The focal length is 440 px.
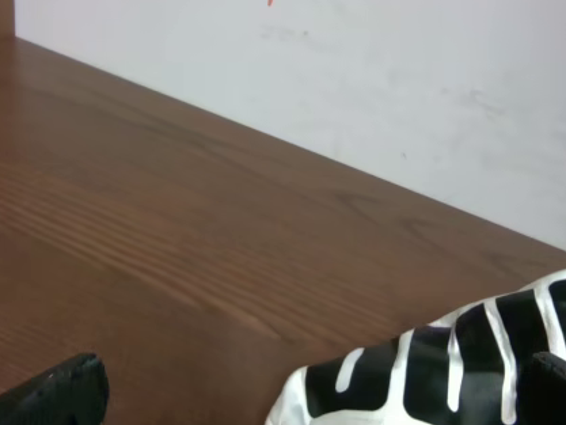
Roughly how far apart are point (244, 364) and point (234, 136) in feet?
1.175

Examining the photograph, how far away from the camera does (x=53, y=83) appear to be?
0.570m

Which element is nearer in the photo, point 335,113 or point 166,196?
point 166,196

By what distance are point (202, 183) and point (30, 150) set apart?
161mm

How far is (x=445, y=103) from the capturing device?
54.9cm

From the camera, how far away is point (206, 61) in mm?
606

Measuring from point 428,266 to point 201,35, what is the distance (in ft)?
1.351

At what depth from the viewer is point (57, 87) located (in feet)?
1.842

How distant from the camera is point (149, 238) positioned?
37.6 cm

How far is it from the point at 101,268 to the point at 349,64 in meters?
0.389

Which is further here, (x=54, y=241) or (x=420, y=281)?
(x=420, y=281)

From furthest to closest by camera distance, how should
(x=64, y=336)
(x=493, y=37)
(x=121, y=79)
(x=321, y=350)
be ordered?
1. (x=121, y=79)
2. (x=493, y=37)
3. (x=321, y=350)
4. (x=64, y=336)

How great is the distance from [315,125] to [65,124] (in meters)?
0.301

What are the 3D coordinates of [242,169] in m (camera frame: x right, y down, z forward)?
(-0.046, -0.051, 0.522)

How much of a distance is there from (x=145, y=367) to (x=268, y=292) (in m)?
0.114

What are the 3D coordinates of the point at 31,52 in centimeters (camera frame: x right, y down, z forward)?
(-34.2, -21.9, 63.1)

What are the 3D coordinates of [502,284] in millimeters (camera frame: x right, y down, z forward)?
(244, 80, 468)

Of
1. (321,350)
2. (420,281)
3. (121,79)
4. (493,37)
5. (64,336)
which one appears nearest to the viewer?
(64,336)

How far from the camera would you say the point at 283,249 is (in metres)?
0.413

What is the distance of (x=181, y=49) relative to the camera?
1.993ft

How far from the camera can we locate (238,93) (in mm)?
614

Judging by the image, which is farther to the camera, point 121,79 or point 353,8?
point 121,79

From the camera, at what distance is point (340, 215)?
1.620 ft
